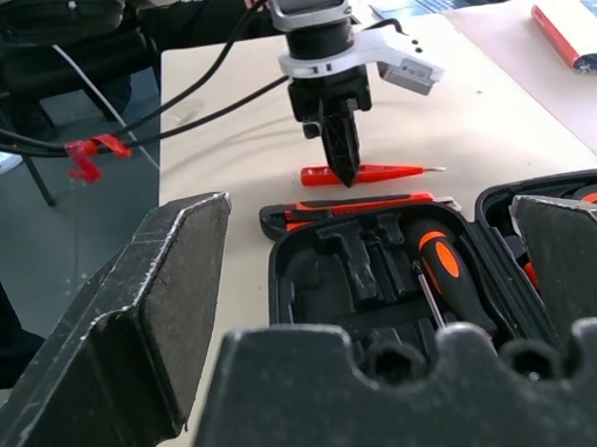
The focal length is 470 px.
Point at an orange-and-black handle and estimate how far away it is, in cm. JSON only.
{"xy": [426, 236], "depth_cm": 30.4}
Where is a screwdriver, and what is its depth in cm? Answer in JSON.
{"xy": [320, 176], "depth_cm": 36.4}
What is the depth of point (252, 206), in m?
0.363
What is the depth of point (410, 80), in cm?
30.9
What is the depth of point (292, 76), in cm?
30.6
